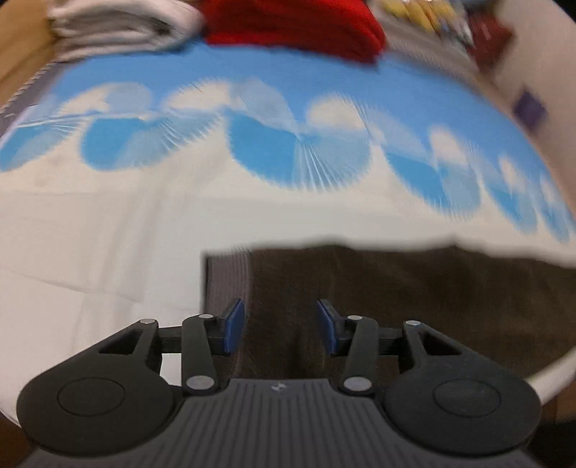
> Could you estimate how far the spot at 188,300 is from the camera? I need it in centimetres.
28.1 centimetres
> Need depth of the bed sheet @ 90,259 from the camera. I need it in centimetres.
27.2 centimetres
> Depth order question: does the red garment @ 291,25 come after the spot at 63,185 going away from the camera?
Yep
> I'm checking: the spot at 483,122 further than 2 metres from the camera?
Nope
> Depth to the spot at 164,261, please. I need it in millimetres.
298 millimetres
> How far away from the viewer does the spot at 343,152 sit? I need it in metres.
0.467 metres
